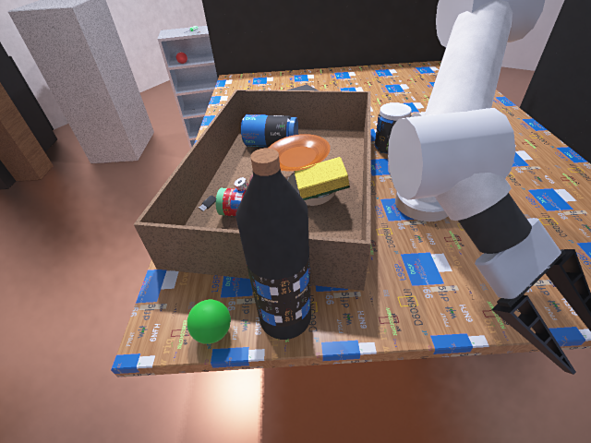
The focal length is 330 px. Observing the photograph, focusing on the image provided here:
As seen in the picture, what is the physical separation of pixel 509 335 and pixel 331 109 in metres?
0.731

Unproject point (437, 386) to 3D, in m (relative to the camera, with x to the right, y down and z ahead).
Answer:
(0.483, 0.562, 1.134)

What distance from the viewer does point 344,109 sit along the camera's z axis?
98.3 centimetres

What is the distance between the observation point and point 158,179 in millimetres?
2141

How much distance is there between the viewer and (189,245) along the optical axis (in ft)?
1.918

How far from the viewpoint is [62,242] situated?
1.752m

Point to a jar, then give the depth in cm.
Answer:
[267, 129], 90.6 cm

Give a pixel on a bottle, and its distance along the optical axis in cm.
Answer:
(276,247), 38.6 cm

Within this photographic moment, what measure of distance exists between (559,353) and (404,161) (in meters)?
0.285

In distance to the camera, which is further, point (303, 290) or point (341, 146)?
point (341, 146)

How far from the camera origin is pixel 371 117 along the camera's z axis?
1086 mm

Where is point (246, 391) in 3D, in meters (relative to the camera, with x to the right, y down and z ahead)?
(-0.171, 0.590, 1.151)

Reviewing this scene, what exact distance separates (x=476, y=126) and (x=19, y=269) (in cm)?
202.7

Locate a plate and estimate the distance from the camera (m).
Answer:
(301, 151), 0.801 m

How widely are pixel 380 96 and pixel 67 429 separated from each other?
1.557 m

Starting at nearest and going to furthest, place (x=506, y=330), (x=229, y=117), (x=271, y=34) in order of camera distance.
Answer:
(x=506, y=330) → (x=229, y=117) → (x=271, y=34)

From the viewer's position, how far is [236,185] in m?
0.711

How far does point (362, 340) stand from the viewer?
523 millimetres

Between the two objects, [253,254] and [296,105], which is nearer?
[253,254]

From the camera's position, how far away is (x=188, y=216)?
0.754 meters

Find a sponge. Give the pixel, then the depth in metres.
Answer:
[322,179], 0.689 metres
